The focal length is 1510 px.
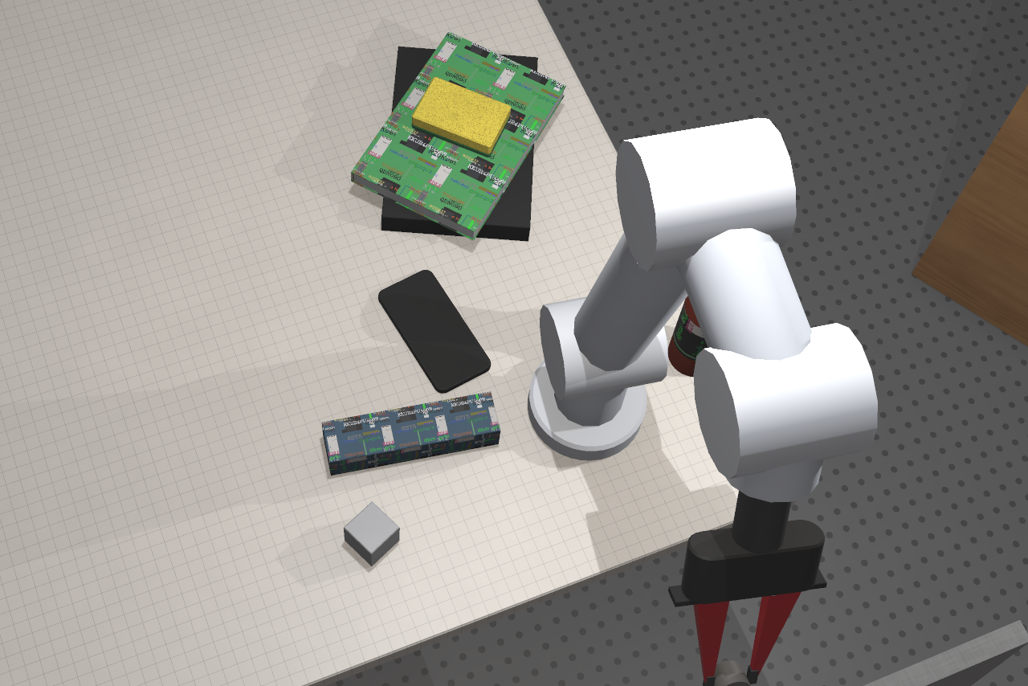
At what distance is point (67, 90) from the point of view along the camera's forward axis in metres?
1.872

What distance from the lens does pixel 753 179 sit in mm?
1116

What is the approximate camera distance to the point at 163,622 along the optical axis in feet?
5.180

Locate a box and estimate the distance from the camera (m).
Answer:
(410, 433), 1.654 m

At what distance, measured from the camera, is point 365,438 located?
1.647 meters

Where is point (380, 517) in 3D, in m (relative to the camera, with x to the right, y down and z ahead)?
(-0.142, 0.185, 1.604)

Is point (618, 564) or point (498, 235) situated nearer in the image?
point (618, 564)

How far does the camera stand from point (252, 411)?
1694mm

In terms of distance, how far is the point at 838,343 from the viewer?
44.88 inches

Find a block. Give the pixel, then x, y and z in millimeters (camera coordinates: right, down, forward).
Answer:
(372,533), at (-149, 201, 1595)

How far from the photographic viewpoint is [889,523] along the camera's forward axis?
8.056 ft

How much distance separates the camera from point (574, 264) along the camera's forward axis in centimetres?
181.1

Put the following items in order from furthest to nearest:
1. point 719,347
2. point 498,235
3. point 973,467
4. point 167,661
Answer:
point 973,467 → point 498,235 → point 167,661 → point 719,347

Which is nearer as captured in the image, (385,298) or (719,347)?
(719,347)

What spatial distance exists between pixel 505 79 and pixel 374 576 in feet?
2.094

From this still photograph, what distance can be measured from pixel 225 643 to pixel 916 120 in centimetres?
179.3

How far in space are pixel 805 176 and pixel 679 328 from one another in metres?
1.151

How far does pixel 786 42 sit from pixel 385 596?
5.478ft

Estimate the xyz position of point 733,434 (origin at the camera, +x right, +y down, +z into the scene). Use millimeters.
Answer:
(163, 68, 1124)
